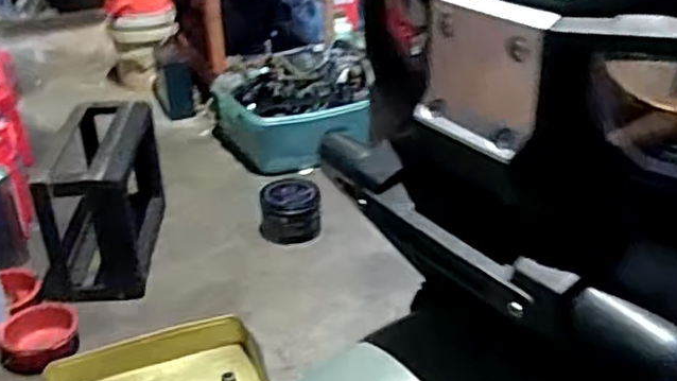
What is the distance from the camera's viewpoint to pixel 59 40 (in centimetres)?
234.9

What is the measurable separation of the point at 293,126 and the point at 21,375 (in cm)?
81.1

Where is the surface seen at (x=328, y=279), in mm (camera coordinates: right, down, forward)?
(-20, 174, 1339)

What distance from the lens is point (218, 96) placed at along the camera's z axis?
1812 mm

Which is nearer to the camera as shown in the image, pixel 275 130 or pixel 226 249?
pixel 226 249

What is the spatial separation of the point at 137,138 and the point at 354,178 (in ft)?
3.663

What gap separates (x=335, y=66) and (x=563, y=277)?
1437 mm

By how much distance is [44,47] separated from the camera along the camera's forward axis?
2.380 meters

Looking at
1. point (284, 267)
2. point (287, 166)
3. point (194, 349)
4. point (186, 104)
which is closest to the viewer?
point (194, 349)

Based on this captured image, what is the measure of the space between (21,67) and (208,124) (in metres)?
0.903

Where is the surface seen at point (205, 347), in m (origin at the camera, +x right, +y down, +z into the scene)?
(-0.223, 0.263, 1.150)

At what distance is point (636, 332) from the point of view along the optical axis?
0.351m

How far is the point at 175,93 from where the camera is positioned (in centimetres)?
222.5

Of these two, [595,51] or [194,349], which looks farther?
[194,349]

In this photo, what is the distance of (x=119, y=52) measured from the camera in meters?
2.288

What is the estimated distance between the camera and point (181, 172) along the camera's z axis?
5.821 ft

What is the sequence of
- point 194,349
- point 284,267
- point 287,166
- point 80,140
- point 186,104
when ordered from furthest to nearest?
point 186,104
point 287,166
point 80,140
point 284,267
point 194,349

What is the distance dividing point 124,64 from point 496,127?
6.770ft

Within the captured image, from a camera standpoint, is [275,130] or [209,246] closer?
[209,246]

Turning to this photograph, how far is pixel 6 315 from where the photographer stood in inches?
45.84

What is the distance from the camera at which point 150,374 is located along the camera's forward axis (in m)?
1.112

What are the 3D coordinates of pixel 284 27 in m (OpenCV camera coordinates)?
(-0.175, -0.533, 2.237)

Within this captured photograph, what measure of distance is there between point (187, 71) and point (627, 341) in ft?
6.506
